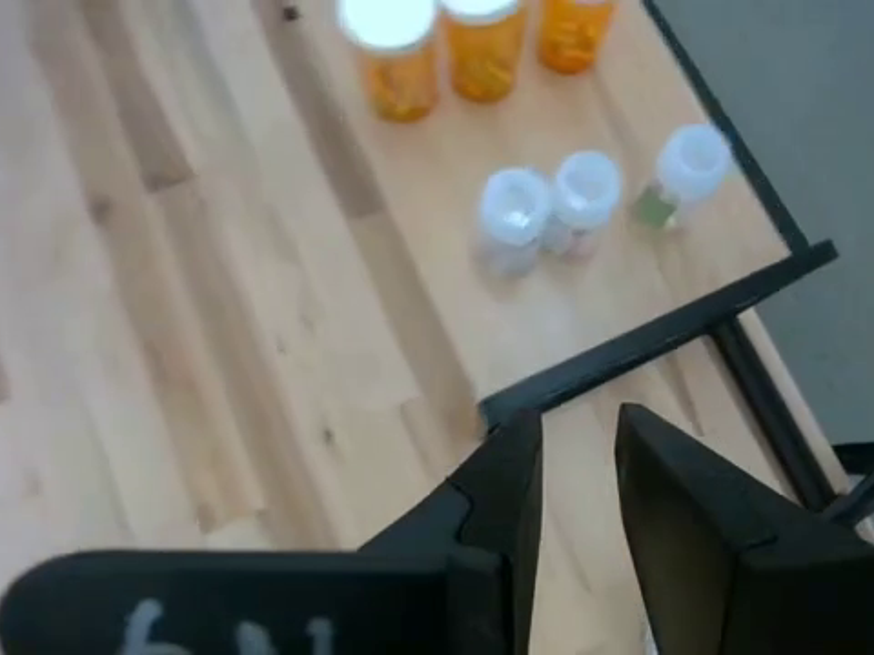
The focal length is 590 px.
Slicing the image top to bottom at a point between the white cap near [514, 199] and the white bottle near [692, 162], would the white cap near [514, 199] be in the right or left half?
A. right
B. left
B.
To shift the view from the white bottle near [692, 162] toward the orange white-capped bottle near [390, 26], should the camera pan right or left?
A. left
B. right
A.
